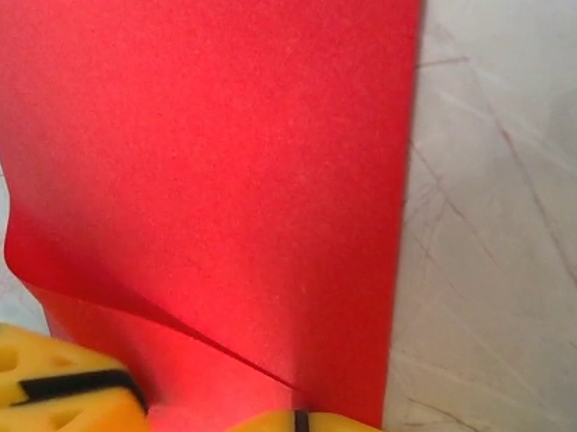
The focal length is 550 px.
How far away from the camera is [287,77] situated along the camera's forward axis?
66 mm

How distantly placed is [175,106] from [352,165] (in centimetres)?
3.0

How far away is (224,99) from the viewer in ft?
0.242

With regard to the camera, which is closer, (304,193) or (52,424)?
(304,193)

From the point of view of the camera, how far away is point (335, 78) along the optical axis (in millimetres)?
62

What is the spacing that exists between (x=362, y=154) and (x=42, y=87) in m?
0.065

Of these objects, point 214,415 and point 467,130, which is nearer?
point 467,130

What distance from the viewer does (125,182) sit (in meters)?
0.095

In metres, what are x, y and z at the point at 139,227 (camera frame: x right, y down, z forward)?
(-0.026, 0.002, 0.098)

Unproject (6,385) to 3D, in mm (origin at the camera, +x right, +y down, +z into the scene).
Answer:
(-57, 34, 109)

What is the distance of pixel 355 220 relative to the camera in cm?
6.9

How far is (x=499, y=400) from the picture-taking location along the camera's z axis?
0.067 m

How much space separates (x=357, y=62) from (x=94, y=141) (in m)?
0.055

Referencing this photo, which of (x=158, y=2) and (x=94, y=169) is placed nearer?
(x=158, y=2)

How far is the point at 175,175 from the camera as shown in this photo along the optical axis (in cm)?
8.6

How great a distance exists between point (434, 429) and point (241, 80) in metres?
0.054

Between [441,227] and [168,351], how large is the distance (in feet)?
0.219

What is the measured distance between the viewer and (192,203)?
87 millimetres

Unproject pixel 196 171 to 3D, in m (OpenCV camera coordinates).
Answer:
(-0.014, -0.007, 0.083)

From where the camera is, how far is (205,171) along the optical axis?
8.2 centimetres
